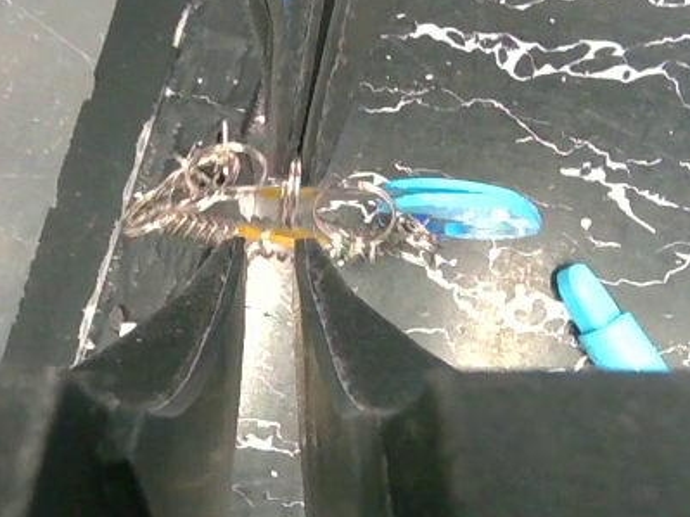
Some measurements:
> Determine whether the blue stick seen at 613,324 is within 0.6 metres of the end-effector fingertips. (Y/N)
Y
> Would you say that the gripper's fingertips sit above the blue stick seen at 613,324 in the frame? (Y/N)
Y
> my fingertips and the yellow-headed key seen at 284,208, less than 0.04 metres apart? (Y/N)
Y
